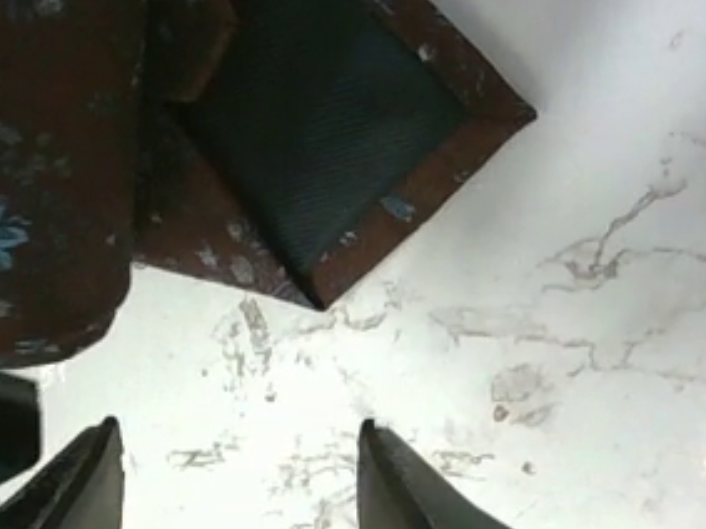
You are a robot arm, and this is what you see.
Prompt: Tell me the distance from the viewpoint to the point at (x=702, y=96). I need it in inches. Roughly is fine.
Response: roughly 6 inches

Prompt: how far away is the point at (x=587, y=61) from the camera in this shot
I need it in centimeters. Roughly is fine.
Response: roughly 16 centimeters

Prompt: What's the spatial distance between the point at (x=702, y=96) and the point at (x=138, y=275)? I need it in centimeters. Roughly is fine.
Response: roughly 13 centimeters

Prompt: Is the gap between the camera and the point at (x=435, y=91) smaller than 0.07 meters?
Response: no

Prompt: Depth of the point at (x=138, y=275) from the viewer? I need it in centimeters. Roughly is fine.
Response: roughly 22 centimeters

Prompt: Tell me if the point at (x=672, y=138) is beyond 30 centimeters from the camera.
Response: no

